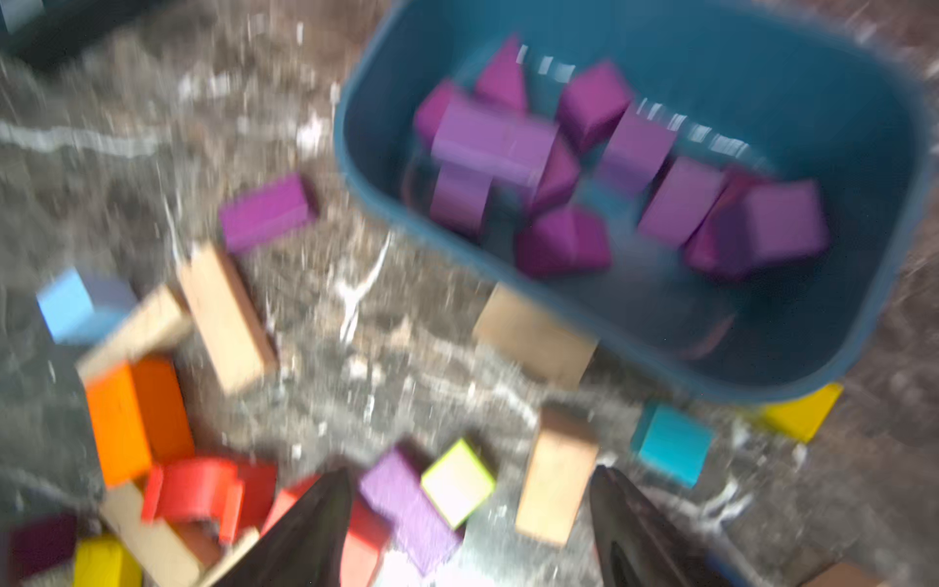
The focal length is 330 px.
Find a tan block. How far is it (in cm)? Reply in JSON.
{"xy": [230, 327], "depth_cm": 20.5}
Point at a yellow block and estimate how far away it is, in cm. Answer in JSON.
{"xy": [105, 565], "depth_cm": 18.9}
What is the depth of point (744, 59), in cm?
16.7
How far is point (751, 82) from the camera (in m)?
0.172
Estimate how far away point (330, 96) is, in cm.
24.4
